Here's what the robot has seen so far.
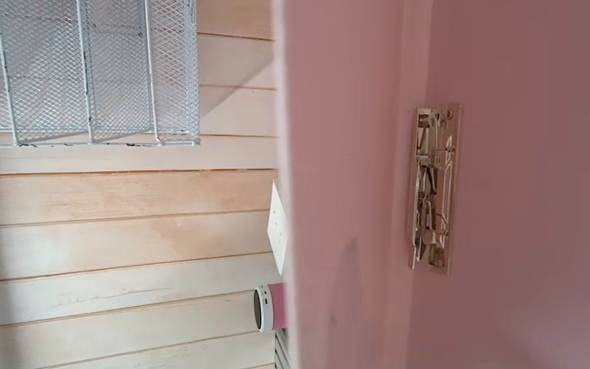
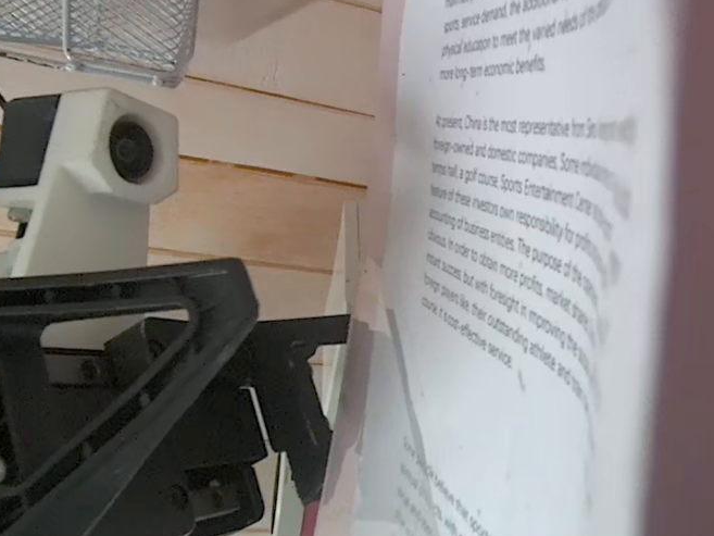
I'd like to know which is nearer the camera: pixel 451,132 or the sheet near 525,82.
When pixel 451,132 and the sheet near 525,82 are compared by distance to the camera, the closer is the sheet near 525,82.
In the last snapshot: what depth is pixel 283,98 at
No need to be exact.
In camera coordinates, pixel 283,98 has a depth of 55 centimetres.
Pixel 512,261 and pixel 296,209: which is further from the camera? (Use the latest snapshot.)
Of pixel 512,261 and pixel 296,209, the more remote from the camera is pixel 296,209.
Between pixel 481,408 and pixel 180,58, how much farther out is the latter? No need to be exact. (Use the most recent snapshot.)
Pixel 180,58 is farther from the camera than pixel 481,408 by 30 centimetres.
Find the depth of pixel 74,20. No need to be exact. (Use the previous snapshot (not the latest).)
In camera coordinates, pixel 74,20 has a depth of 47 centimetres.
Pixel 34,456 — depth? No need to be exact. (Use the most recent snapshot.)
The depth of pixel 34,456 is 19 centimetres.
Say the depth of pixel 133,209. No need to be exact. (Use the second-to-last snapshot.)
The camera is separated from pixel 133,209 by 61 centimetres.
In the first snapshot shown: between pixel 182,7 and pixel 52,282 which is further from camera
Of pixel 182,7 and pixel 52,282, the one sitting further away is pixel 52,282.
